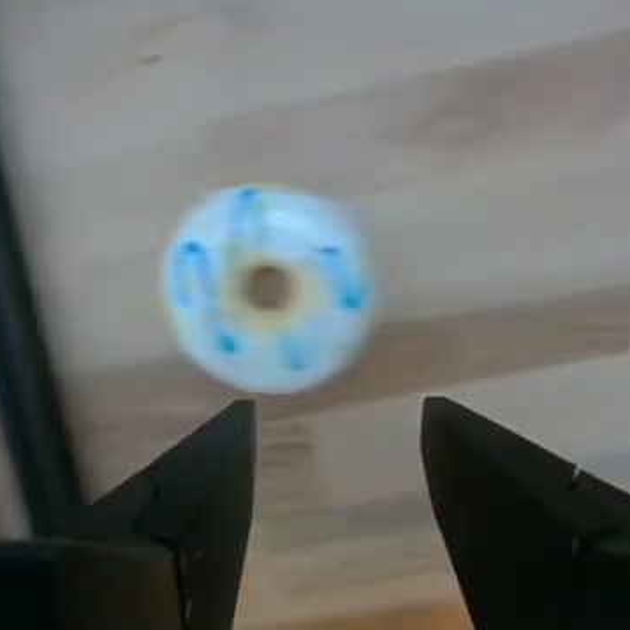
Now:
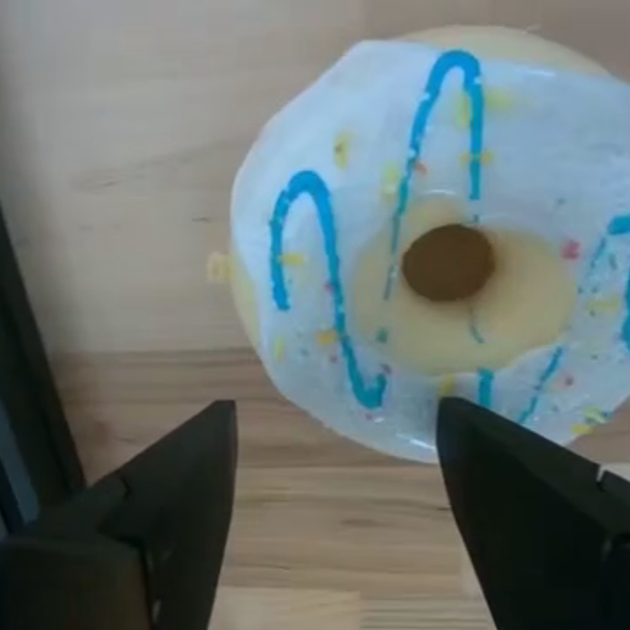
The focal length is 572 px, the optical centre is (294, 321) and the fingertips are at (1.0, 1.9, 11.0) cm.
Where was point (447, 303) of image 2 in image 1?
[269, 300]
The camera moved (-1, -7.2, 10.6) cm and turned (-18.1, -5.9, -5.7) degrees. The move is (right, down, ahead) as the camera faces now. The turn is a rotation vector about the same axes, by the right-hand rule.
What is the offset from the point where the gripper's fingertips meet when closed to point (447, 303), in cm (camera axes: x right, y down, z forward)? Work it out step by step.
Match in image 1: (269, 300)
Lens distortion: small
With the camera's turn undone = (269, 300) rotated by (18.1, 5.9, 5.7) degrees = (340, 111)
Parallax in y = 111 - 303 = -192 px
Pixels from centre = 111 - 321 = -210 px
Depth = (focal length * move down - pixels from centre * move ahead) / parallax = (572 * (-7.2) - (-210) * 10.6) / (-192) = (-4118.4 - (-2226)) / (-192) = -1892.4 / (-192) = 9.9 cm
Right of the camera = (x - centre x) * depth / focal length = (447 - 294) * 9.9 / 572 = 2.6 cm
Down from the camera = (y - centre y) * depth / focal length = (303 - 321) * 9.9 / 572 = -0.3 cm
Offset = (right, down, depth) - fingertips = (2.6, -0.3, 9.9) - (1.0, 1.9, 11.0) = (1.6, -2.2, -1.1) cm
Between the fingers? no
